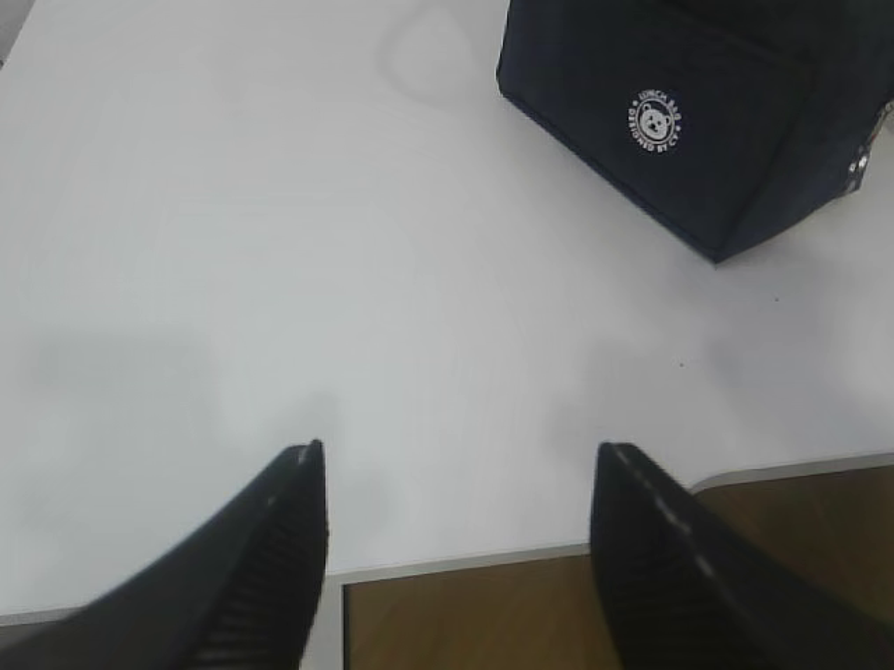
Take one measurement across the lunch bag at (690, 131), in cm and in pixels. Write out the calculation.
True size ≈ 18.4 cm
Opposite edges: (546, 131), (877, 131)
Apparent size = 877 − 546 = 331 px
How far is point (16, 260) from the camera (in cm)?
40.7
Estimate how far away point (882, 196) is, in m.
0.40
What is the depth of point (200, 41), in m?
0.55
